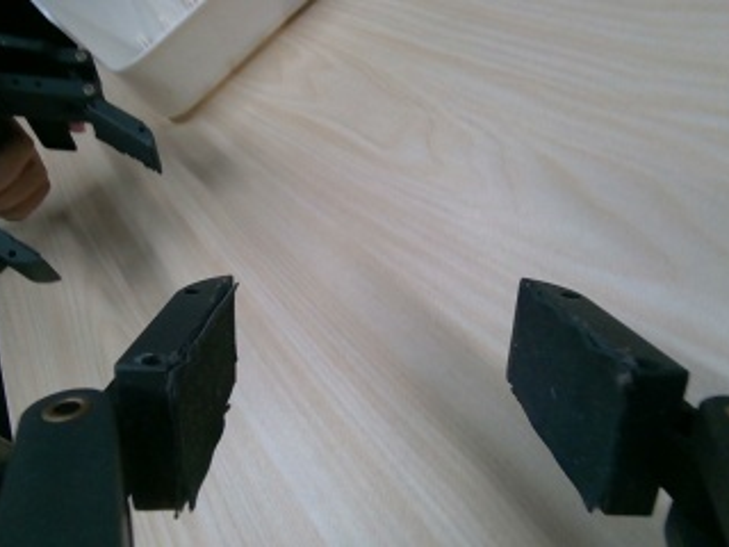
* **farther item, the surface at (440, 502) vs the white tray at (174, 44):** The white tray at (174, 44)
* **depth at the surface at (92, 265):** 286mm
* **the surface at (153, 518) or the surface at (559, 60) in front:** The surface at (153, 518)
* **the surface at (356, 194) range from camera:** 226mm
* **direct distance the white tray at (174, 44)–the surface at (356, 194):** 162mm
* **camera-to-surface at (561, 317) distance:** 85mm
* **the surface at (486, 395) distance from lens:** 157mm
